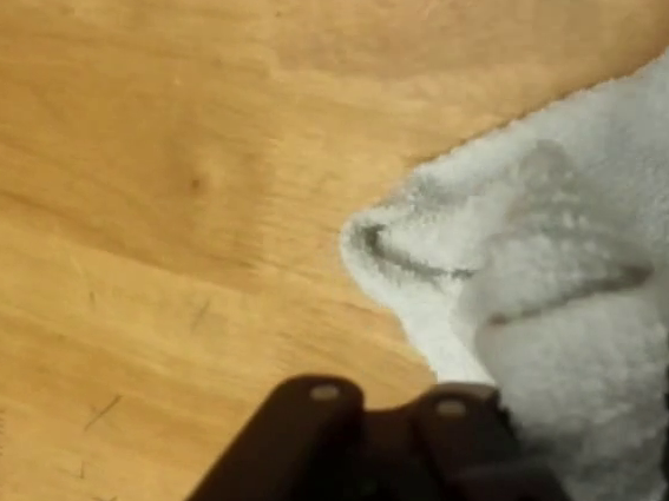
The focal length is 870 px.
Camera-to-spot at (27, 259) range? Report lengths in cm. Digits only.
32.3

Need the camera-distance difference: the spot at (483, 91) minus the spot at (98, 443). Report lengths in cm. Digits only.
-9.5

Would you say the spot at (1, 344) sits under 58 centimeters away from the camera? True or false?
true

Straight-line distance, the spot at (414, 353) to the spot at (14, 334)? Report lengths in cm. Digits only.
15.6

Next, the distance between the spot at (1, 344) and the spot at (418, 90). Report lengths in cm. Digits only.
19.2

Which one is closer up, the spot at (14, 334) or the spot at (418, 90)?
spot at (418, 90)

